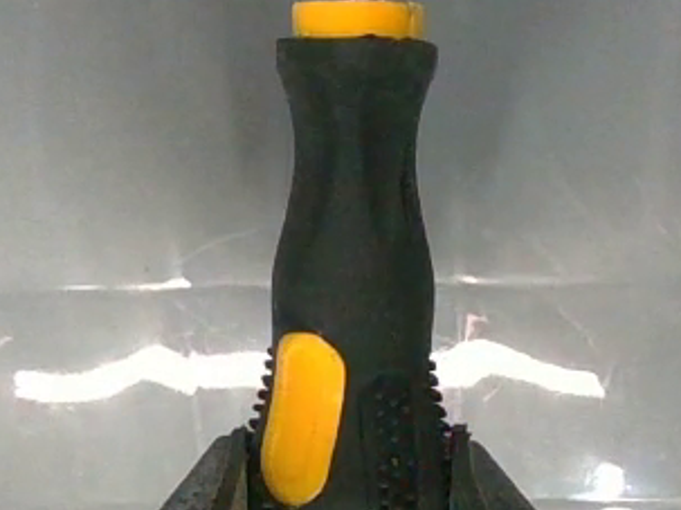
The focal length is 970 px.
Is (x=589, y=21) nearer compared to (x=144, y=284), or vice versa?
(x=589, y=21)

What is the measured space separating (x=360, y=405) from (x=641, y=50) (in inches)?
2.95

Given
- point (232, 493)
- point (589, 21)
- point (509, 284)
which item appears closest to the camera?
point (232, 493)

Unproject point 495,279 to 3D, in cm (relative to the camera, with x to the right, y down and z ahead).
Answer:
(2.8, 0.5, 17.3)

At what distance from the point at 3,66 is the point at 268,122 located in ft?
0.142

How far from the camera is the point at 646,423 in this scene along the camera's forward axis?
185mm

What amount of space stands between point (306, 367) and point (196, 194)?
54 mm

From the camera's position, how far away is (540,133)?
0.529 ft

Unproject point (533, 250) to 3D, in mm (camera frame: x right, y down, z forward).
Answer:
(34, -1, 170)

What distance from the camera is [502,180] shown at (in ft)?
0.541

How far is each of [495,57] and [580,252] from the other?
0.038 meters

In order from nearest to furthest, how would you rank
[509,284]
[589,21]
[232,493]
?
[232,493] → [589,21] → [509,284]

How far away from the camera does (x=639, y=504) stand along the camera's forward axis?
19.4 centimetres

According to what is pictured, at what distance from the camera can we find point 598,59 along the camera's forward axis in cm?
15.5

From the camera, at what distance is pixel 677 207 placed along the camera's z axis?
0.166 metres

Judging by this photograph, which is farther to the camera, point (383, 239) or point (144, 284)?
point (144, 284)

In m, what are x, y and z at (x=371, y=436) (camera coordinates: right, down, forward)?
(0.004, 0.024, 0.124)

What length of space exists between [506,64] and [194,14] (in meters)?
0.050

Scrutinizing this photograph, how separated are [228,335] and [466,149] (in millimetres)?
56

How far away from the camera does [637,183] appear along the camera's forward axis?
0.164 meters

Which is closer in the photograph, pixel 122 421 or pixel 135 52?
pixel 135 52

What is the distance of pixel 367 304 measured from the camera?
123 millimetres

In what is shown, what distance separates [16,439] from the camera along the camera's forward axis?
19.2 centimetres
